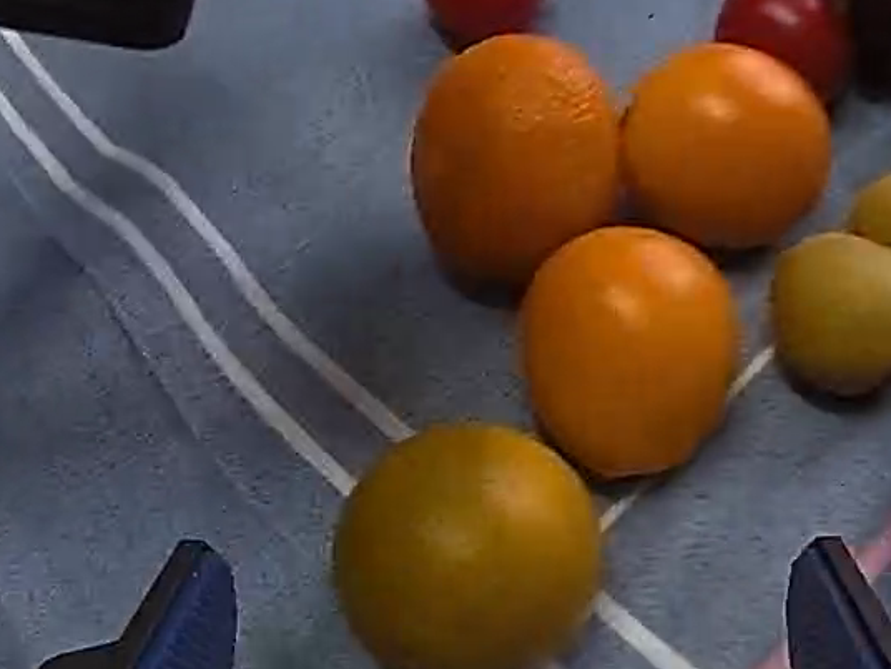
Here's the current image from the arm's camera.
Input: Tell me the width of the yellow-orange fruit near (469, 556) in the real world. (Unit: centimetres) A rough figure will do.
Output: 4 centimetres
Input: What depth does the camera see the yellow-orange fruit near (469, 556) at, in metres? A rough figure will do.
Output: 0.13 metres
